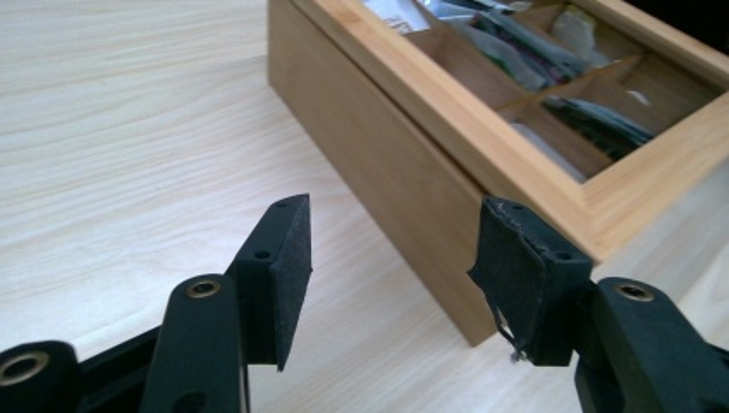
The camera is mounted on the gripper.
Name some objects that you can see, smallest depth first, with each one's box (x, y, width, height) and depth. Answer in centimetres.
1. wooden compartment box: [268, 0, 461, 344], 16.5 cm
2. clear plastic bag: [511, 122, 75, 60], 20.5 cm
3. clear plastic bag: [444, 17, 104, 74], 21.5 cm
4. clear plastic bag: [550, 5, 59, 62], 27.4 cm

